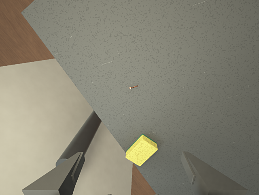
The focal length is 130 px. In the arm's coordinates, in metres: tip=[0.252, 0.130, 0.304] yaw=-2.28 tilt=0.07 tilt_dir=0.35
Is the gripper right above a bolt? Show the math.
Bolt: at (133, 87)
Spot straight below the gripper: (136, 86)
Offset right in the picture ≈ -0.010 m
Offset up in the picture ≈ -0.001 m
Picture right, in the arm's axes = (cos(yaw), sin(yaw)) = (cos(-2.28), sin(-2.28)) = (-0.651, -0.759)
Picture up, in the arm's axes = (-sin(yaw), cos(yaw)) = (0.759, -0.651)
Move = offset right * picture right + offset up * picture up = -0.010 * (-0.651, -0.759) + (-0.001) * (0.759, -0.651) = (0.006, 0.008) m
Goal = tip + move = (0.252, 0.130) + (0.006, 0.008) = (0.258, 0.138) m
Length of the move = sqrt(0.006^2 + 0.008^2) = 0.010 m
Lined up (within 0.02 m)? 0.010 < 0.02, so yes
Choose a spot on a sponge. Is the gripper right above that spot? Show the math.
Sponge: at (141, 149)
Spot straight below the gripper: (136, 86)
Offset right in the picture ≈ 0.016 m
Offset up in the picture ≈ -0.215 m
Picture right, in the arm's axes = (cos(yaw), sin(yaw)) = (cos(-2.28), sin(-2.28)) = (-0.651, -0.759)
Picture up, in the arm's axes = (-sin(yaw), cos(yaw)) = (0.759, -0.651)
Move = offset right * picture right + offset up * picture up = 0.016 * (-0.651, -0.759) + (-0.215) * (0.759, -0.651) = (-0.174, 0.128) m
Goal = tip + move = (0.252, 0.130) + (-0.174, 0.128) = (0.078, 0.258) m
Length of the move = sqrt((-0.174)^2 + 0.128^2) = 0.216 m
Lined up (within 0.02 m)? 0.216 >= 0.02, so no
